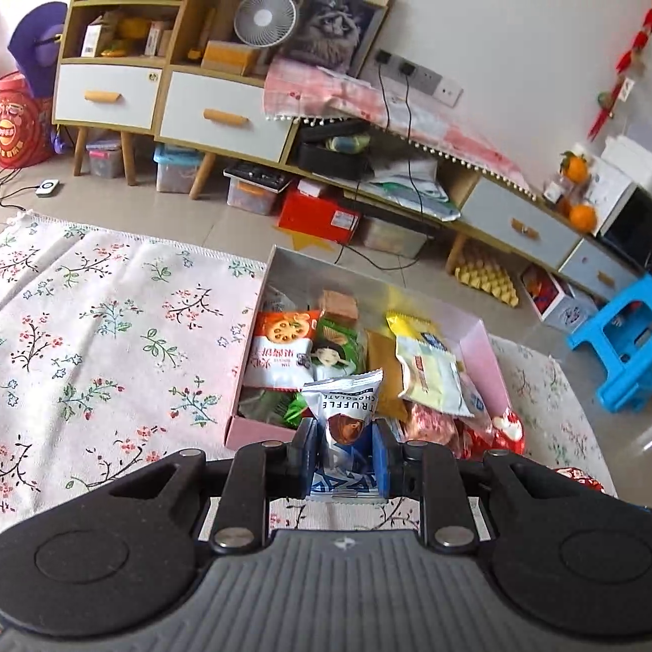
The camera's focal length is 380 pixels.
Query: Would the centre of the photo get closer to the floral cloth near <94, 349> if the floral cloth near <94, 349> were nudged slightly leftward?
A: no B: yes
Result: A
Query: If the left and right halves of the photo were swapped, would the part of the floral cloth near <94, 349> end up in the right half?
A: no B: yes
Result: B
